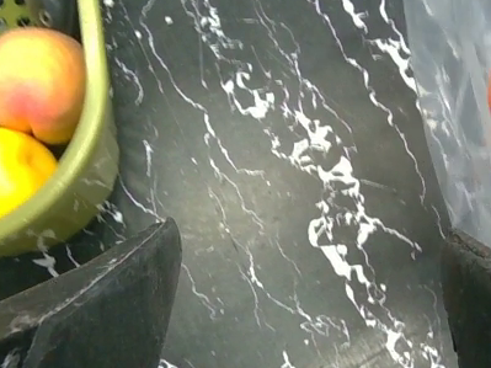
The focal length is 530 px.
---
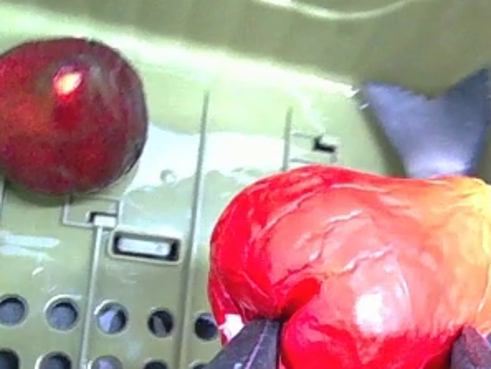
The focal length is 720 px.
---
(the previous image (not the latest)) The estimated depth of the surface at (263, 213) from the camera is 411 millimeters.
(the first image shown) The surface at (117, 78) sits 425 millimeters from the camera.
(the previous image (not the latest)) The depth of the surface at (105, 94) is 249 millimeters.
